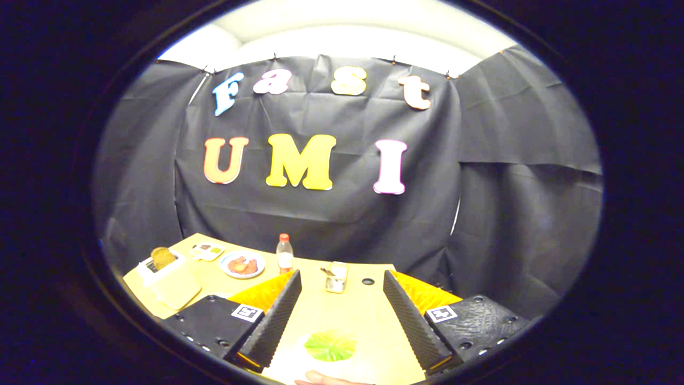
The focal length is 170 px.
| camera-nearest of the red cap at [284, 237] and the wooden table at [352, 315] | The wooden table |
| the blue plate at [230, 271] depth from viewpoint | 19.7 in |
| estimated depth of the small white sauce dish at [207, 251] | 22.9 in |
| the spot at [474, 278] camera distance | 22.1 in |
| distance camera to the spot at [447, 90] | 29.5 in |
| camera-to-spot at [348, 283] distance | 24.0 in |
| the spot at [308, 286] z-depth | 21.9 in |
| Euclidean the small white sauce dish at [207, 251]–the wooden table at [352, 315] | 28.6 in |
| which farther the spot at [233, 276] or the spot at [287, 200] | The spot at [287, 200] |
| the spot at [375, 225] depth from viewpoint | 36.1 in |
